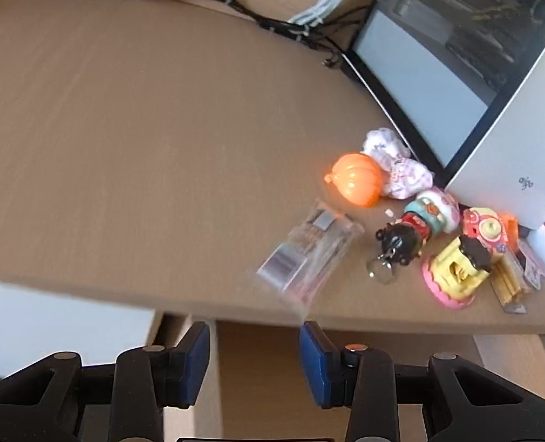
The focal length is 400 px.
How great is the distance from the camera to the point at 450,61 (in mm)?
423

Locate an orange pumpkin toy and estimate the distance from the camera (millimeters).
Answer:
(355,179), 360 millimeters

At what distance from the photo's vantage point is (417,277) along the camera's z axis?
323 mm

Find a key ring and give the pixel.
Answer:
[399,244]

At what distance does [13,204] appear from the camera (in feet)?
0.709

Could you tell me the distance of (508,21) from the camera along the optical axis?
1.104ft

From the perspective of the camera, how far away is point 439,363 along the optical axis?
89mm

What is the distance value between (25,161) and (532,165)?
1.647 ft

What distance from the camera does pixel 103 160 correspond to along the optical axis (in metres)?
0.281

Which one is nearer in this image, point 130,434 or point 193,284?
point 130,434

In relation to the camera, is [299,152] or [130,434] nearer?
[130,434]

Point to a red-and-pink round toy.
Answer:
(488,228)

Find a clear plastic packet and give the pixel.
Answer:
(310,249)

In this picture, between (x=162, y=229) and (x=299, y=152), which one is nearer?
(x=162, y=229)

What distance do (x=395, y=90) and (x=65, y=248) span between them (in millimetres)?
472

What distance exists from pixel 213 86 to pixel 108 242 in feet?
0.908

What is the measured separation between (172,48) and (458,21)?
1.205 ft

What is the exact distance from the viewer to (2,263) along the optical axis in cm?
18.7

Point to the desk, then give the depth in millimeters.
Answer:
(37, 136), 267 millimeters

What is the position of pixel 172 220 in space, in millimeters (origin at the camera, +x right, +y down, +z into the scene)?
(-67, 0, 267)

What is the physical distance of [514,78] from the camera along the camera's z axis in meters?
0.328

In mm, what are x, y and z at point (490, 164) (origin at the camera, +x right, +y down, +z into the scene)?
(240, -62, 391)

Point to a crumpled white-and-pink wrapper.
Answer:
(396, 163)
